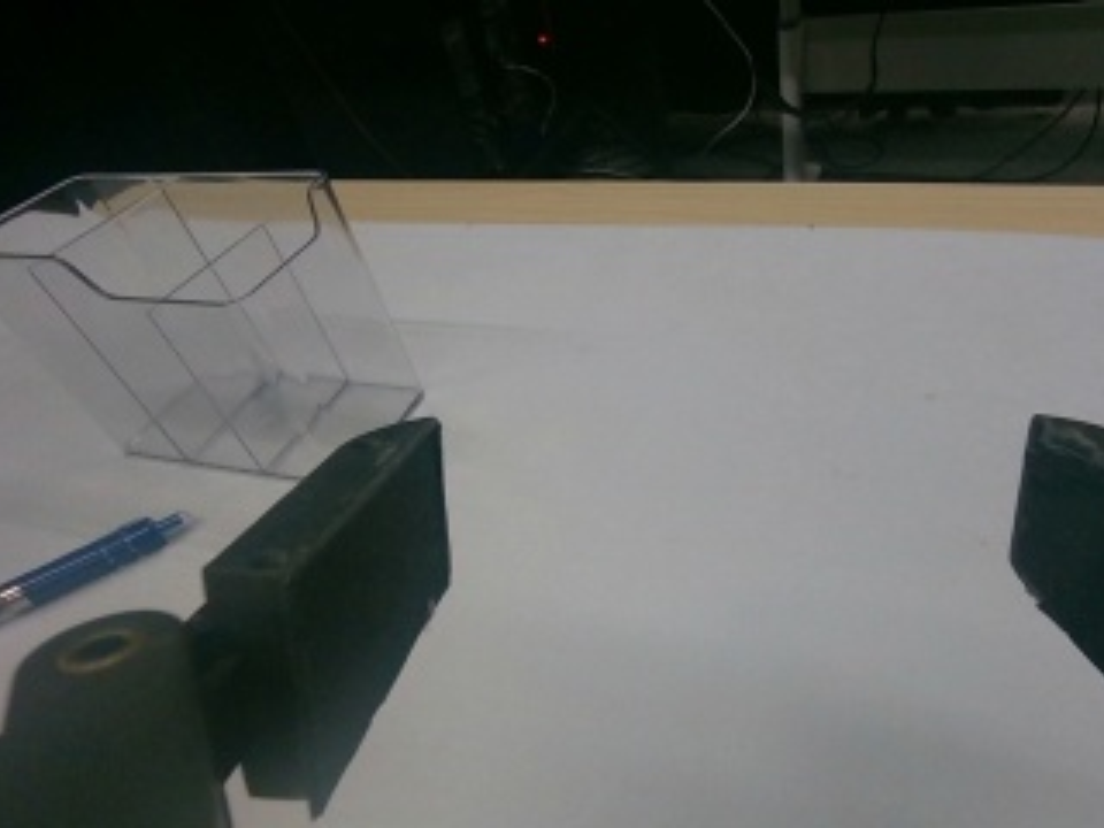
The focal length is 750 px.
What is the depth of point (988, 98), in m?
1.859
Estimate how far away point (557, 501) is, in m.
0.268
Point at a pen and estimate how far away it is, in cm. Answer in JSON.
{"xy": [53, 574], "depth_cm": 26.3}
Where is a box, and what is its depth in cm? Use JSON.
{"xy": [191, 319], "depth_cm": 23.8}
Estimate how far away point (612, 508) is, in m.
0.262
